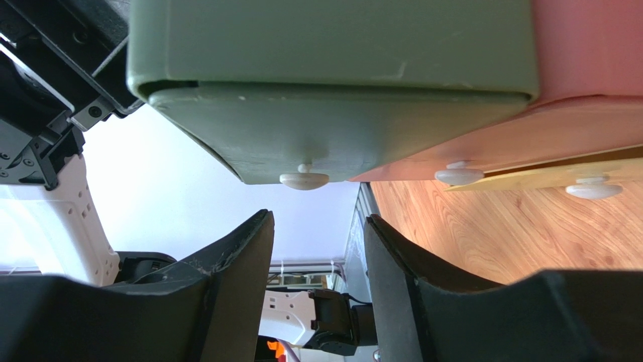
ok so the spot at pixel column 117, row 160 and the spot at pixel column 169, row 214, which one is further away from the camera in this shot
Answer in a sentence.

Between the spot at pixel column 117, row 160 and the spot at pixel column 169, row 214, the one lying at greater depth is the spot at pixel column 169, row 214.

Check: the spot at pixel column 328, row 62 nearer than 29 millimeters to camera?

No.

Compare the depth of the spot at pixel column 108, row 136 and the spot at pixel column 439, row 85. Which is farther? Answer in a sentence.

Of the spot at pixel column 108, row 136 and the spot at pixel column 439, row 85, the more distant from the viewpoint is the spot at pixel column 108, row 136.

Report the depth value at the spot at pixel column 135, row 100. I need it in mm. Roughly is fine. Answer in a sentence.

The estimated depth of the spot at pixel column 135, row 100 from the camera is 167 millimeters.

Give an estimate of the distance between the spot at pixel column 117, row 160 and the spot at pixel column 169, row 214. I need it in mm. Roughly is fine. Answer in a sentence.

The direct distance between the spot at pixel column 117, row 160 and the spot at pixel column 169, row 214 works out to 167 millimeters.

Are the camera and the spot at pixel column 535, row 123 less than 33 millimeters apart?

No.

distance from the spot at pixel column 535, row 123 to the spot at pixel column 328, row 62 in mm? Roughly is fine. Answer in a sentence.

The real-world distance between the spot at pixel column 535, row 123 and the spot at pixel column 328, row 62 is approximately 52 millimeters.

How far is the spot at pixel column 439, row 85 located from the spot at pixel column 135, row 100 in mm? Roughly is fine. Answer in a sentence.

The real-world distance between the spot at pixel column 439, row 85 and the spot at pixel column 135, row 100 is approximately 164 millimeters.

